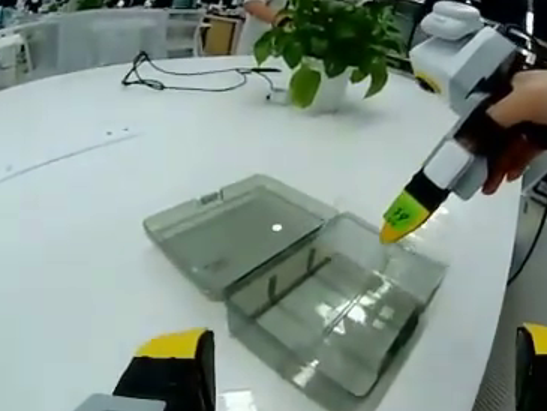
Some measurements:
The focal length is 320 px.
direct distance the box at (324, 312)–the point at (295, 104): 52.3cm
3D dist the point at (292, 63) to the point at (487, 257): 54.5cm
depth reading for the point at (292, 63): 64.4cm
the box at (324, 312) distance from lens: 25.6cm
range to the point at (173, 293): 25.5cm
